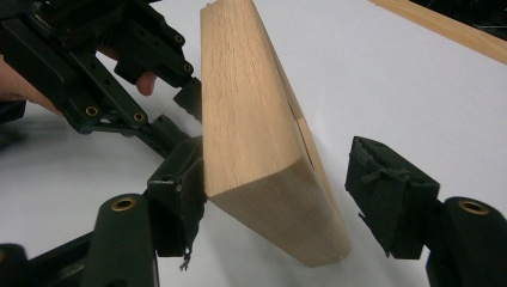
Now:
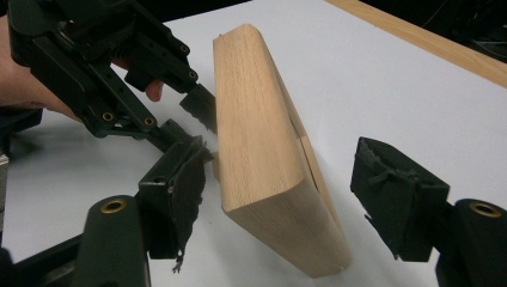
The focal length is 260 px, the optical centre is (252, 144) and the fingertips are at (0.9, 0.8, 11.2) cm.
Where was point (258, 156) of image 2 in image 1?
[247, 132]
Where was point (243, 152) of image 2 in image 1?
[230, 129]
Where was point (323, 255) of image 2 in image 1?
[321, 244]
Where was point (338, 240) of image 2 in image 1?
[338, 228]
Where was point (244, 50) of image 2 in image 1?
[234, 19]
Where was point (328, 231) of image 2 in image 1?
[326, 218]
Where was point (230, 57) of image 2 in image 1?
[218, 27]
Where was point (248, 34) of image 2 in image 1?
[238, 1]
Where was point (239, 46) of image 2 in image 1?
[229, 14]
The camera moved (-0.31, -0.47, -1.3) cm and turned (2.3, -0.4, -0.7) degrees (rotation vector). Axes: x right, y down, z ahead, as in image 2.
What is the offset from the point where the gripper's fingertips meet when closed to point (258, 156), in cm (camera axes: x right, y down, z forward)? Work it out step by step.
In image 1: (247, 132)
Lens distortion: small
Without the rotation = (247, 132) rotated by (-2.3, 0.4, 0.7) degrees = (249, 142)
Shift in y = 142 - 156 = -14 px
Pixels from centre = 142 - 144 = -2 px
Depth = (focal length · move down - pixels from centre · move ahead) / shift = (260 · (-0.47) - (-2) · (-1.3)) / (-14) = (-122.2 - 2.6) / (-14) = -124.8 / (-14) = 8.9 cm
Right of the camera = (x - centre x) · depth / focal length = (258 - 252) · 8.9 / 260 = 0.2 cm
Down from the camera = (y - centre y) · depth / focal length = (156 - 144) · 8.9 / 260 = 0.4 cm
From the fingertips = (right, down, depth) - fingertips = (0.2, 0.4, 8.9) - (0.9, 0.8, 11.2) = (-0.7, -0.4, -2.3) cm
Is that point where the fingertips would close? maybe
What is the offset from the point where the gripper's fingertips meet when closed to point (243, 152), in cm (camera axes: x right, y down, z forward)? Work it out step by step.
In image 1: (230, 129)
Lens distortion: small
Without the rotation = (230, 129) rotated by (-2.3, 0.4, 0.7) degrees = (232, 139)
Shift in y = 139 - 152 = -13 px
Pixels from centre = 139 - 144 = -5 px
Depth = (focal length · move down - pixels from centre · move ahead) / shift = (260 · (-0.47) - (-5) · (-1.3)) / (-13) = (-122.2 - 6.5) / (-13) = -128.7 / (-13) = 9.9 cm
Right of the camera = (x - centre x) · depth / focal length = (243 - 252) · 9.9 / 260 = -0.3 cm
Down from the camera = (y - centre y) · depth / focal length = (152 - 144) · 9.9 / 260 = 0.3 cm
From the fingertips = (right, down, depth) - fingertips = (-0.3, 0.3, 9.9) - (0.9, 0.8, 11.2) = (-1.2, -0.5, -1.3) cm
Is that point where the fingertips would close? yes
